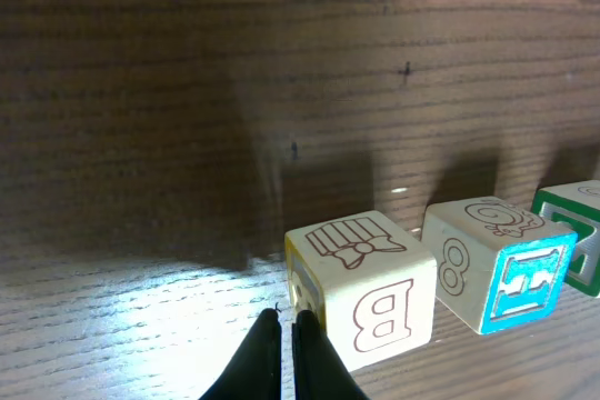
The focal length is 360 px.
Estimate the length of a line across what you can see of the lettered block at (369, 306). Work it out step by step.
True span ≈ 3.9 cm
Endpoints: (347, 216), (382, 359)
Apparent span = √((382 - 347)² + (359 - 216)²) = 147 px
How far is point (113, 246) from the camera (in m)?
0.092
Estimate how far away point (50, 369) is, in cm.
9.9
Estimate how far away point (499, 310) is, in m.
0.103
